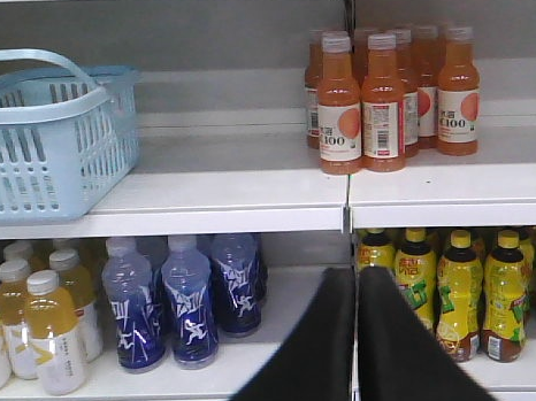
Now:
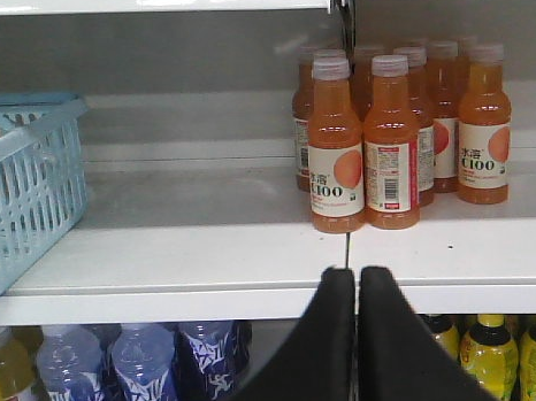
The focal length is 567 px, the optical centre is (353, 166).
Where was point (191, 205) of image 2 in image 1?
[222, 158]
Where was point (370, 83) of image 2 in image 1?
[367, 57]
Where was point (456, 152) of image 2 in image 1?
[435, 114]
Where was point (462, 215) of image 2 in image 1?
[440, 163]
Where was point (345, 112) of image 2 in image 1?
[347, 78]
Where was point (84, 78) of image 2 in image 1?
[131, 57]
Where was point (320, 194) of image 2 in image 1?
[327, 143]
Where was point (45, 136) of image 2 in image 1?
[116, 95]
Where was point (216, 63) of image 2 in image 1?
[241, 45]
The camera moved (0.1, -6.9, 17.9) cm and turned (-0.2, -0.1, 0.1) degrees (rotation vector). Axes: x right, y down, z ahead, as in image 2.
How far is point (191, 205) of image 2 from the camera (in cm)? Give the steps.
In image 1: (222, 158)
Lens distortion: small
Corrected for the turn = (222, 158) rotated by (0.2, 0.1, -0.1) degrees = (223, 156)
Parallax in y = 156 − 205 = -49 px
Pixels from centre = 156 − 166 = -10 px
Depth = (focal length × move down − pixels from centre × move ahead) ÷ parallax = (567 × (-6.9) − (-10) × 17.9) ÷ (-49) = (-3912.3 − (-179)) ÷ (-49) = -3733.3 ÷ (-49) = 76.2 cm
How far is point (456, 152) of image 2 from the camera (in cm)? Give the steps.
In image 1: (435, 114)
Lens distortion: small
Corrected for the turn = (435, 114) rotated by (0.2, 0.1, -0.1) degrees = (436, 112)
Parallax in y = 112 − 152 = -40 px
Pixels from centre = 112 − 166 = -54 px
Depth = (focal length × move down − pixels from centre × move ahead) ÷ parallax = (567 × (-6.9) − (-54) × 17.9) ÷ (-40) = (-3912.3 − (-966.6)) ÷ (-40) = -2945.7 ÷ (-40) = 73.6 cm
